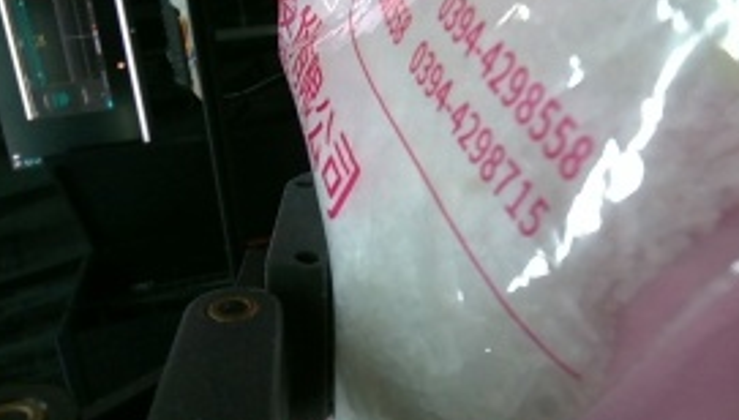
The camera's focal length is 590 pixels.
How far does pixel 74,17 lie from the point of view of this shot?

About 171.5 cm from the camera.

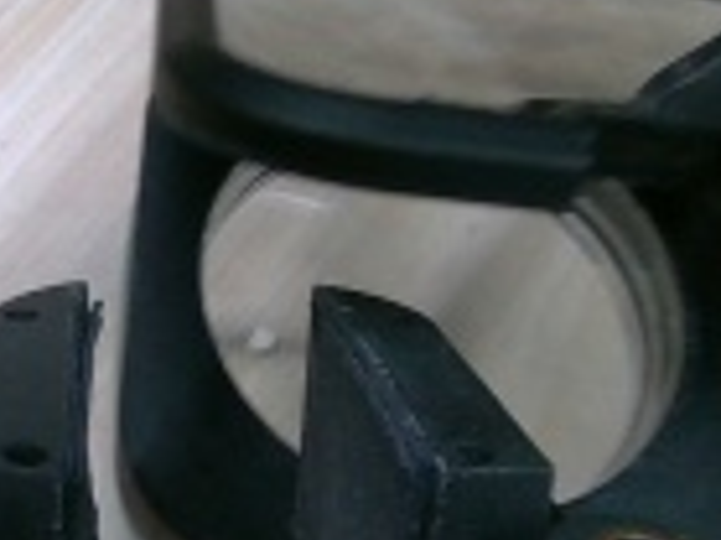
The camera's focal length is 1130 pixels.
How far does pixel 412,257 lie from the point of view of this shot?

About 23.9 cm from the camera.

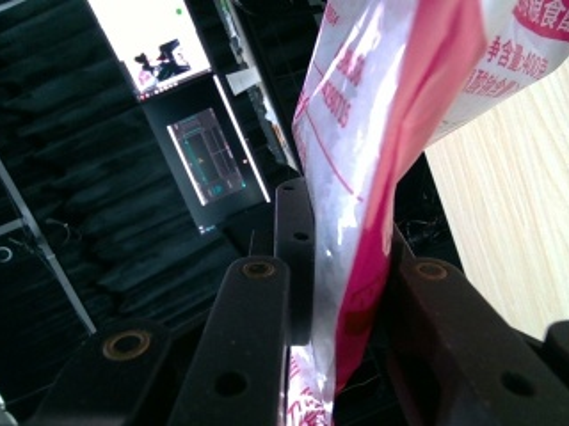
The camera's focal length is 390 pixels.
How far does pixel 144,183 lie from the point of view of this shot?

About 243.4 cm from the camera.

